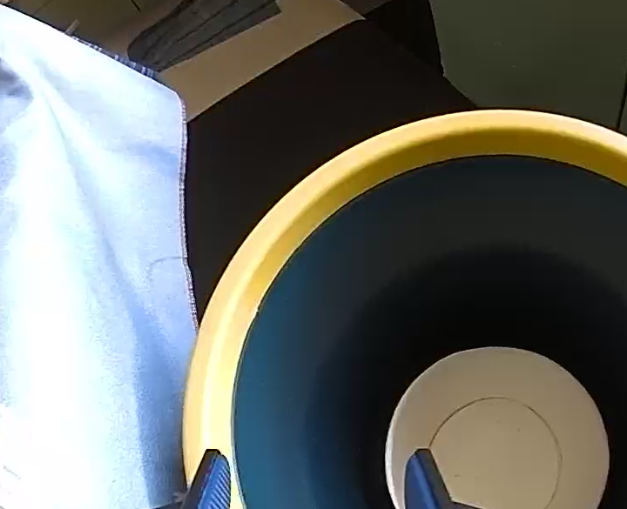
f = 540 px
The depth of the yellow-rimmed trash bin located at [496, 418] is 28.2 centimeters.
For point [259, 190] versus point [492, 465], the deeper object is point [259, 190].
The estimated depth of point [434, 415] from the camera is 29.5 centimeters.
